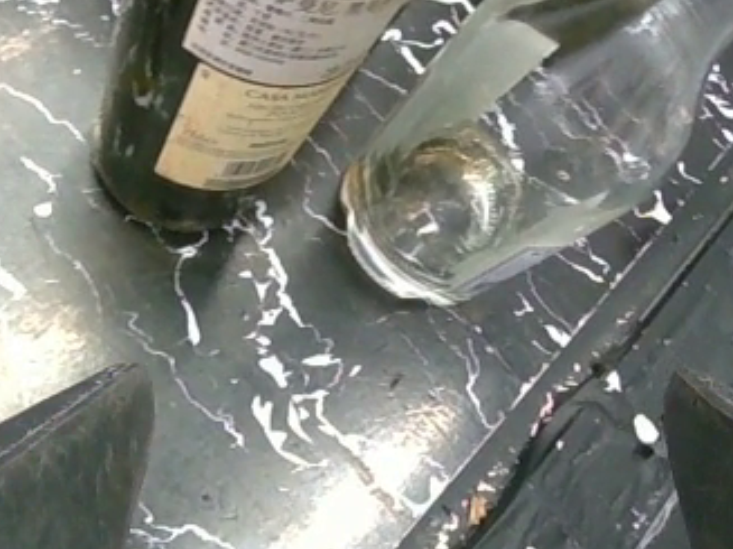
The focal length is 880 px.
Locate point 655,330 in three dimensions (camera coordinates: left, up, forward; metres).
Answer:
(-0.153, -0.030, 0.455)

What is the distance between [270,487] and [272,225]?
0.368 feet

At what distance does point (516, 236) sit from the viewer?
317 millimetres

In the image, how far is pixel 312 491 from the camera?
35.9cm

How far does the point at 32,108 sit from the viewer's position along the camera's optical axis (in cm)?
36.4

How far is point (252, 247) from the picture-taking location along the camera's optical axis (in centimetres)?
38.1

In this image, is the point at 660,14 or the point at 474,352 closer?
the point at 660,14

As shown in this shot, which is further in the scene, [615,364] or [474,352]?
[615,364]

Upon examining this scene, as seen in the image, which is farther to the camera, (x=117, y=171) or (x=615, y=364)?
(x=615, y=364)

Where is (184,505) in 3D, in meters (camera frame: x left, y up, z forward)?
(0.069, -0.088, 0.339)

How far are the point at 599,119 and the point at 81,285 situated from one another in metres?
0.207

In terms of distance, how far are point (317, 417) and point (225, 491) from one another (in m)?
0.048

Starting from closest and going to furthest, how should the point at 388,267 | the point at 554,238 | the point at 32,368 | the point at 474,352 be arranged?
the point at 554,238 → the point at 32,368 → the point at 388,267 → the point at 474,352

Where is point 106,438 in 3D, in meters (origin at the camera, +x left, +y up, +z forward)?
(0.038, -0.024, 0.130)

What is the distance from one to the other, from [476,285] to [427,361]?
4.8cm

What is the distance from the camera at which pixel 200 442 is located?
348 mm

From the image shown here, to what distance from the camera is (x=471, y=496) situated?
38.8 cm

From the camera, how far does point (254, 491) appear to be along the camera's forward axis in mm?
350

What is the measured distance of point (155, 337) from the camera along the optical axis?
0.354 m

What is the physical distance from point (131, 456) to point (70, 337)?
215 millimetres

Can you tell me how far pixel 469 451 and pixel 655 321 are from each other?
13.7cm

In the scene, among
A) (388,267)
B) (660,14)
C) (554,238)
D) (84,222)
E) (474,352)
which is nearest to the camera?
(660,14)

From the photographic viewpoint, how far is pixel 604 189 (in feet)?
0.928
